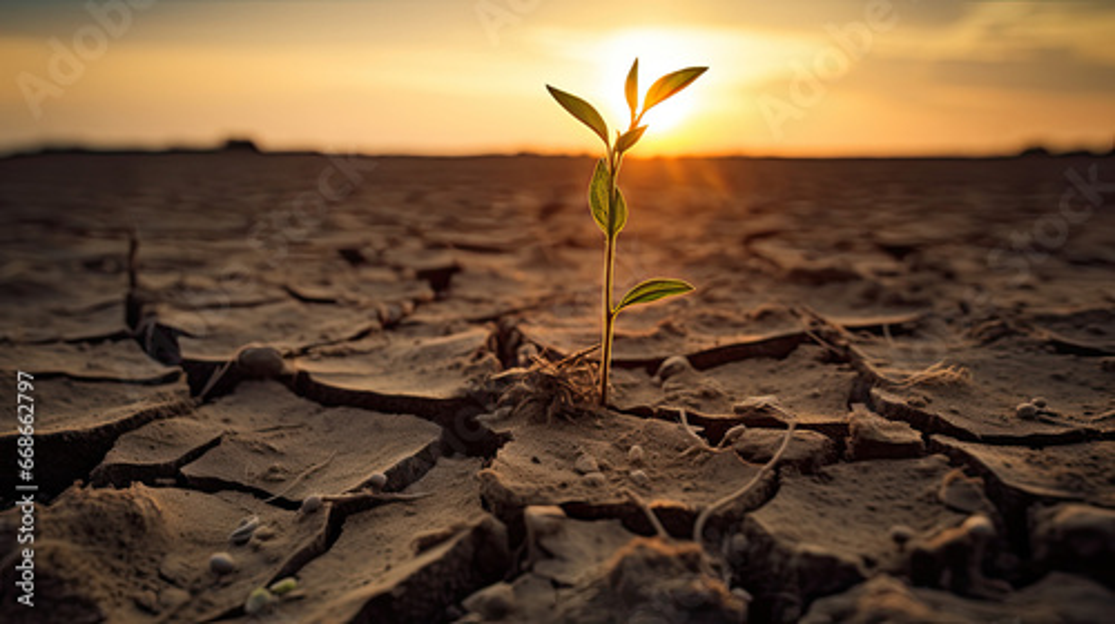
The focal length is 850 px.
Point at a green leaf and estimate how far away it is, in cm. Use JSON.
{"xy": [652, 293], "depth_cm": 35.3}
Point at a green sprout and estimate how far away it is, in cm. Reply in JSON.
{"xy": [614, 197], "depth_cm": 34.4}
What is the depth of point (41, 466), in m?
0.354
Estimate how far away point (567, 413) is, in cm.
36.2
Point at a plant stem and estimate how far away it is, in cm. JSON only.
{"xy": [607, 324], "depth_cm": 36.4}
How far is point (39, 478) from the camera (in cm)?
35.0
